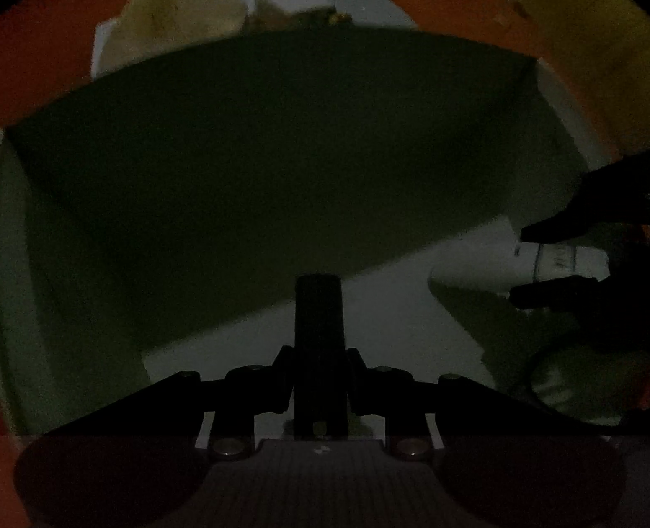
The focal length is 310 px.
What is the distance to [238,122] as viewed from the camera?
0.15 metres

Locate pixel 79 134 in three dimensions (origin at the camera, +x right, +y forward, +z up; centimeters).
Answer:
(-10.8, 9.9, 5.9)

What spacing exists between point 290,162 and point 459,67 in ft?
0.43

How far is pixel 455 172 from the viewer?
0.26 meters

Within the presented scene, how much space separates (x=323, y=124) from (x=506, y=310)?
0.685 feet

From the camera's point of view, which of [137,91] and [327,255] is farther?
[327,255]

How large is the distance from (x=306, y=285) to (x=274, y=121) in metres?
0.09

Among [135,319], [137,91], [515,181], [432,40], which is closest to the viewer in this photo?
[137,91]

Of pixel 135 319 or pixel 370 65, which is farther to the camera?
pixel 135 319

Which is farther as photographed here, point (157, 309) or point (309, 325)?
point (157, 309)

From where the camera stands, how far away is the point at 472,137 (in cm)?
26.1

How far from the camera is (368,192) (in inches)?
9.21

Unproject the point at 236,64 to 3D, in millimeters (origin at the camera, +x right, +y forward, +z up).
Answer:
(-38, 113, 87)

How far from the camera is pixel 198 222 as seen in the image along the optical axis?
0.20m

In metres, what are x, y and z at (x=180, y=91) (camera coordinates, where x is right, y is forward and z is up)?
(-0.062, 0.112, 0.076)

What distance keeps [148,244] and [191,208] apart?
1.58 inches

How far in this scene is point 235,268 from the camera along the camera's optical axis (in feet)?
0.65

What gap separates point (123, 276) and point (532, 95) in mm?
334

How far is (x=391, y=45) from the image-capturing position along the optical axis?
0.13 metres

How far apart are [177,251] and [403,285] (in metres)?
0.16

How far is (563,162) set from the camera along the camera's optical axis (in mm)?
183

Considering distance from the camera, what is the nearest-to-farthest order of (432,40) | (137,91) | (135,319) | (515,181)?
1. (137,91)
2. (432,40)
3. (135,319)
4. (515,181)

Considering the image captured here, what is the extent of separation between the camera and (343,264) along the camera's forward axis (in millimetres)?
215
